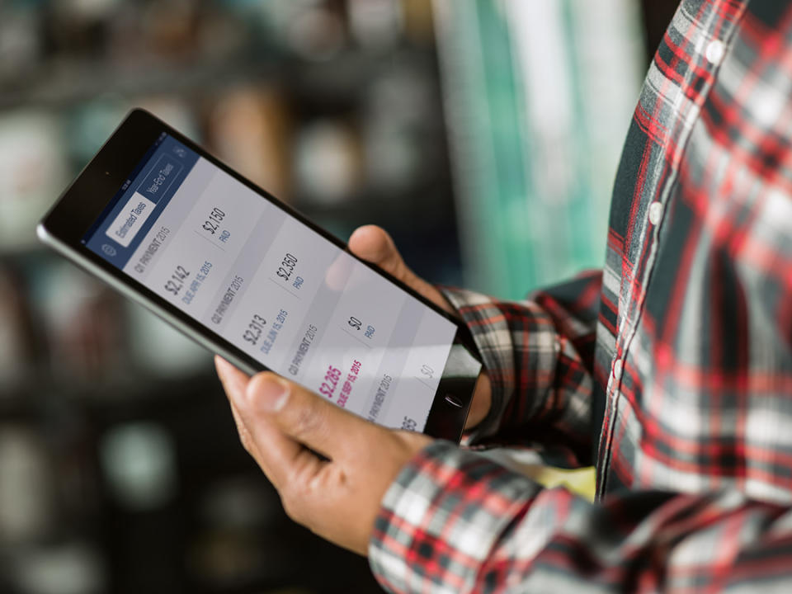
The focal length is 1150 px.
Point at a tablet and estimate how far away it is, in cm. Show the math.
Pixel: (261, 281)
Opposite edges: (80, 176), (469, 403)
Span in the image = sqrt((469 - 80)**2 + (403 - 176)**2) = 450 px
True span ~ 22.5 cm
Distance from the camera = focal length * true span / span in the image = 1150 * 22.5 / 450 = 57.5 cm
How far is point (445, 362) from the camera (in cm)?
58.7
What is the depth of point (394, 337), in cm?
58.3
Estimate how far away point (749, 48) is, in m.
0.450
